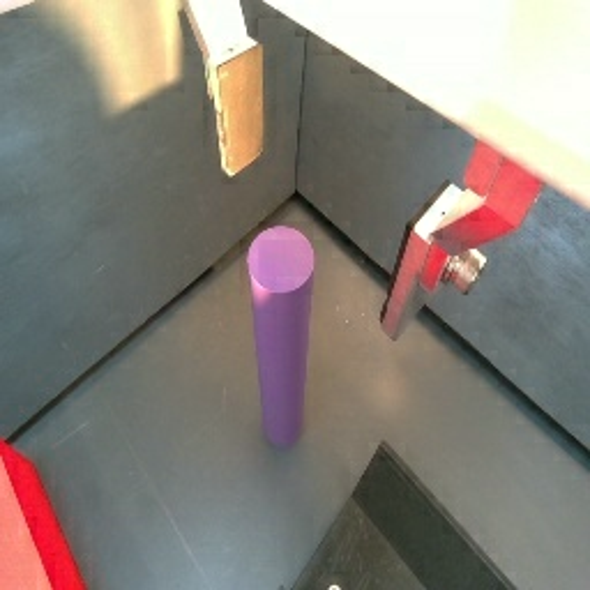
[INFO] camera-to-point at column 558, row 427 distance: 29.3 cm
[INFO] camera-to-point at column 229, row 61 distance: 11.4 cm
[INFO] camera-to-point at column 496, row 381 distance: 31.2 cm
[INFO] camera-to-point at column 97, row 429 distance: 29.0 cm
[INFO] camera-to-point at column 335, row 475 distance: 27.5 cm
[INFO] camera-to-point at column 309, row 40 distance: 38.7 cm
